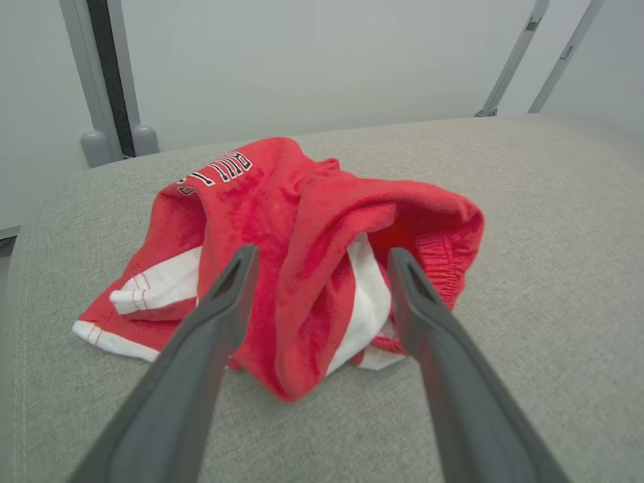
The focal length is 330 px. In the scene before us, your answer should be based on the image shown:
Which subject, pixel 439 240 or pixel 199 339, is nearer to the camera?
pixel 199 339

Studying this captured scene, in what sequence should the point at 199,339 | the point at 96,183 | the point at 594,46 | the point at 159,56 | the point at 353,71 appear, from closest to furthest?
1. the point at 199,339
2. the point at 96,183
3. the point at 159,56
4. the point at 353,71
5. the point at 594,46

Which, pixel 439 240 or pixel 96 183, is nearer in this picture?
pixel 439 240

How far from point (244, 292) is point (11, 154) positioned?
25.39 inches

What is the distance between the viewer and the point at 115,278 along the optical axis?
0.219m

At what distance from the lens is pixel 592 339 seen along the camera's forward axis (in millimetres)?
236

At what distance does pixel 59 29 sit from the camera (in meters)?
0.436

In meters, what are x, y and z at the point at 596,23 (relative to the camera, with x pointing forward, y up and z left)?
(0.819, 0.580, -0.727)

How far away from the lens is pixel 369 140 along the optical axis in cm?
42.7

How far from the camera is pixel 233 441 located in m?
0.159

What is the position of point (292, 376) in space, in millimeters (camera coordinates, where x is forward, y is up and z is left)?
(138, -57, 13)

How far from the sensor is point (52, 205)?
0.926ft

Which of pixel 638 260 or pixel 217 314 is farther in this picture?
pixel 638 260

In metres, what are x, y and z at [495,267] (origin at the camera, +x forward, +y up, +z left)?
(0.269, -0.022, -0.143)

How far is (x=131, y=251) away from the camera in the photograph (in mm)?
235

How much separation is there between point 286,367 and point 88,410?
0.116m

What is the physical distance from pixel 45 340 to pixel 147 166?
0.609 feet

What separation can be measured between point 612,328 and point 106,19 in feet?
2.282

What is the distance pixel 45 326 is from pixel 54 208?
0.127 m

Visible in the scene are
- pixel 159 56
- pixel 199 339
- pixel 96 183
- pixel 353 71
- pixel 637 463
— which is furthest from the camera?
pixel 353 71

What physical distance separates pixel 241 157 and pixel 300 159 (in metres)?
0.037

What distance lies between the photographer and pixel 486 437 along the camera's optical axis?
0.180ft

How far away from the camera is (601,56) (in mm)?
826
